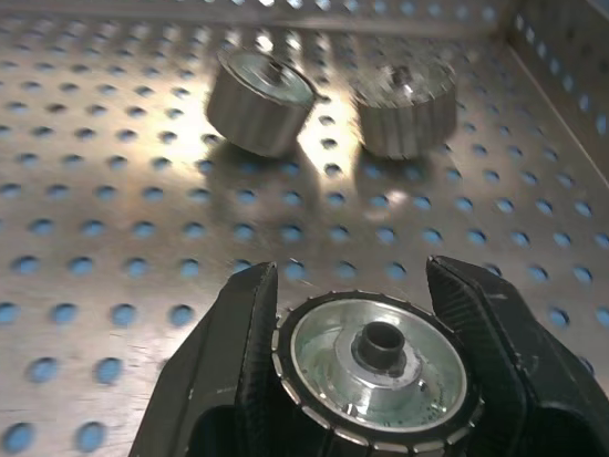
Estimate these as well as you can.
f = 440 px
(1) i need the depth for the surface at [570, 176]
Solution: 0.187 meters
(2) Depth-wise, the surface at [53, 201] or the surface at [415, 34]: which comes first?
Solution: the surface at [53, 201]
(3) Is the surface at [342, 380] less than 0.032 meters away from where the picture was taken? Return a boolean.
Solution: false
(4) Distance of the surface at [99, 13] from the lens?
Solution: 0.240 meters
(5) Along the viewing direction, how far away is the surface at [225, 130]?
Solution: 0.171 meters
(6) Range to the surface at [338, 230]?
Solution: 0.155 meters
